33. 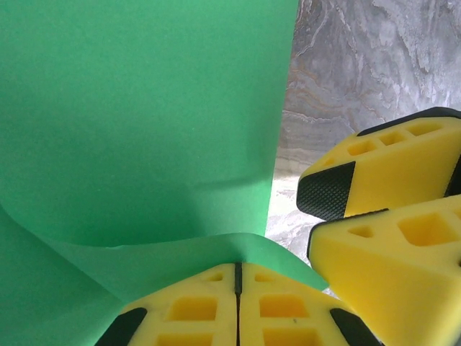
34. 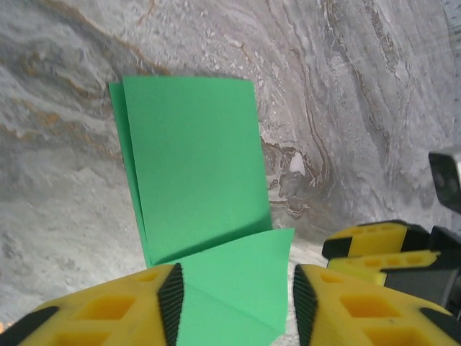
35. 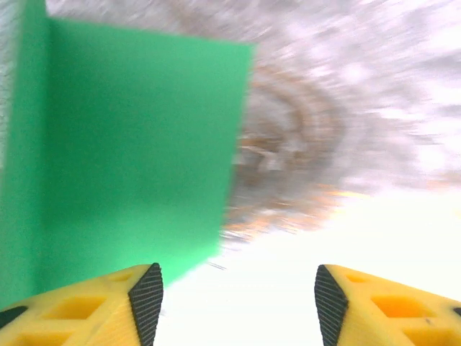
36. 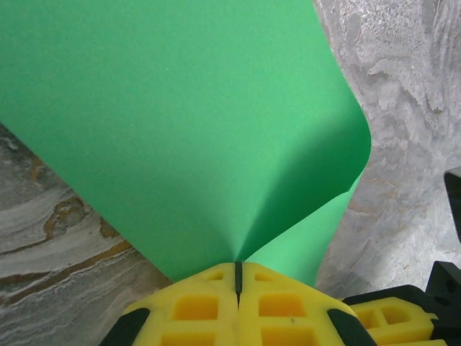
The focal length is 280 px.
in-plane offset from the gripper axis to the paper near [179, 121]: left by 18 mm, then up by 49 mm
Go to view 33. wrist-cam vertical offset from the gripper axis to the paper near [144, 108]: up by 54 mm
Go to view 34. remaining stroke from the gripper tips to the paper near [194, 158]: 83 mm
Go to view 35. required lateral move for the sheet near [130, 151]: left
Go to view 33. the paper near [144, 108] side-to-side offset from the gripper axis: left by 27 mm
